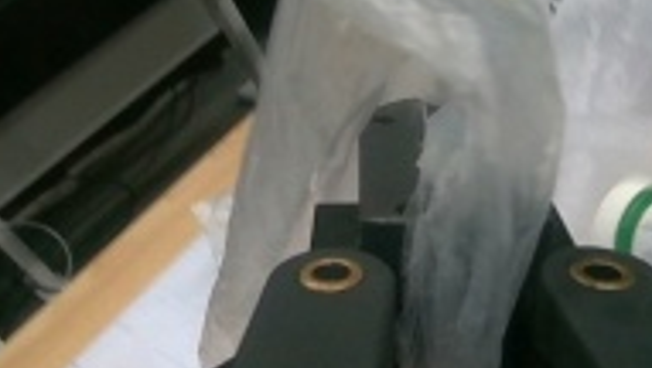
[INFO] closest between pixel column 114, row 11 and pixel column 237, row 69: pixel column 114, row 11
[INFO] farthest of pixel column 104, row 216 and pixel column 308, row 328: pixel column 104, row 216
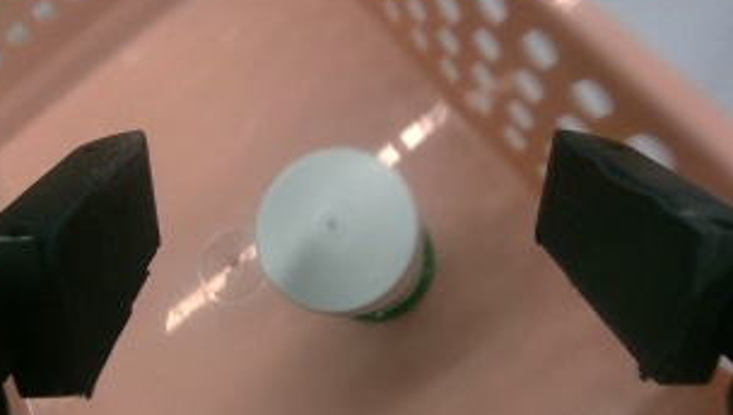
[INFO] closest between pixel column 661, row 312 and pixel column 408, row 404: pixel column 661, row 312
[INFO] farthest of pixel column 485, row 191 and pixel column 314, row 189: pixel column 485, row 191
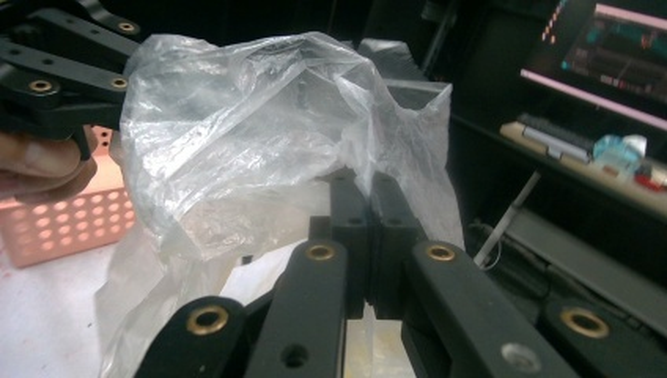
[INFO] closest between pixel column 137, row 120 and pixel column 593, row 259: pixel column 137, row 120
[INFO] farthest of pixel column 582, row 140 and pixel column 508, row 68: pixel column 508, row 68
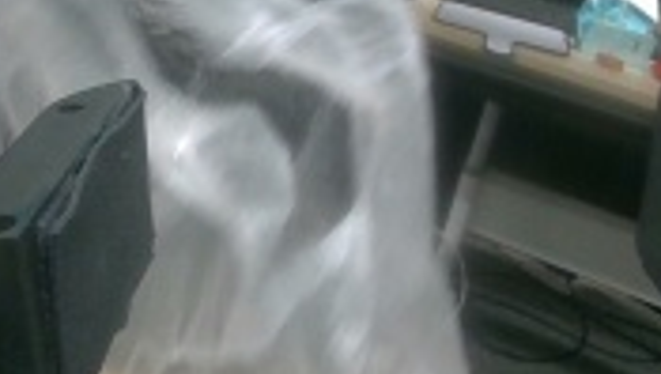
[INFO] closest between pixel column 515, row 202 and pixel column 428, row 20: pixel column 428, row 20
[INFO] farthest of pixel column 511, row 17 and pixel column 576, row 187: pixel column 576, row 187
